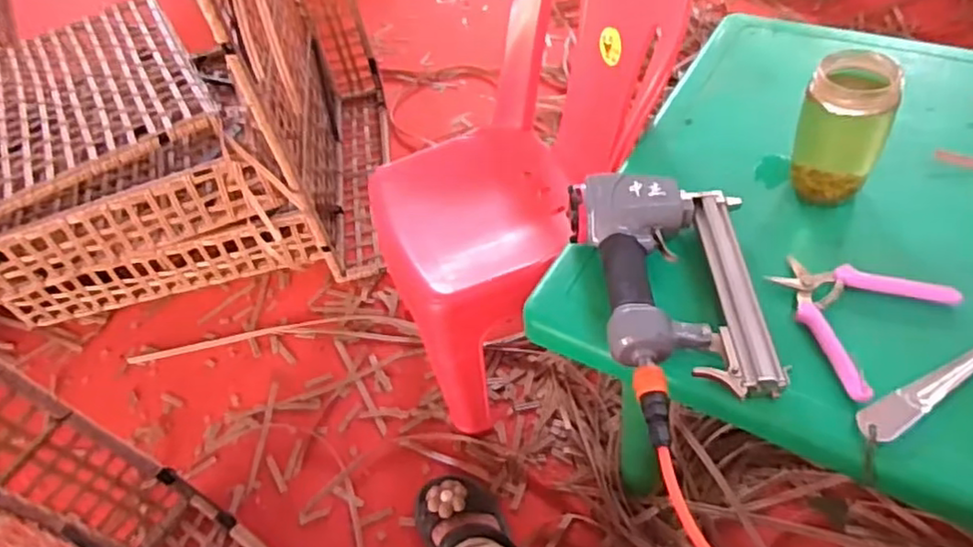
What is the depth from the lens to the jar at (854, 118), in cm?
64.0
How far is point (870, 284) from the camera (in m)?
0.591
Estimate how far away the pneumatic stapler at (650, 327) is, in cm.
60.1
